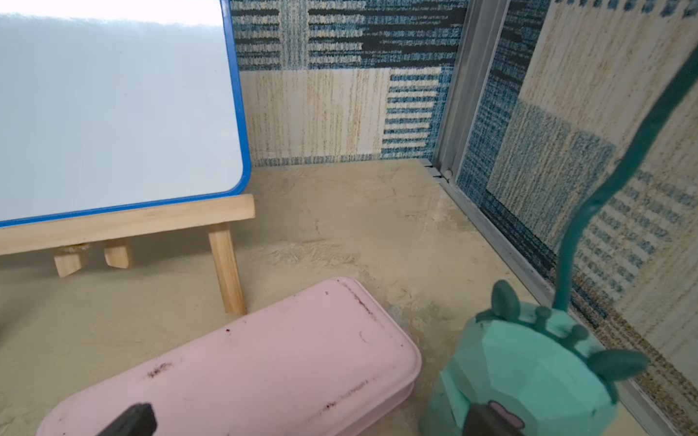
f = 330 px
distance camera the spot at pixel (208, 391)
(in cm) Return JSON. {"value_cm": 16.7}
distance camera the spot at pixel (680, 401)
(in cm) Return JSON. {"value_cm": 26.7}
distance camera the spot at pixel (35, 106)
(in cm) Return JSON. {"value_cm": 17.2}
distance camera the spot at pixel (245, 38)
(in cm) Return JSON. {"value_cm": 39.7}
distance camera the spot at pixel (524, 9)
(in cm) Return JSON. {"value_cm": 39.4}
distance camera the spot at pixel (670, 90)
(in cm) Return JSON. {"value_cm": 12.0}
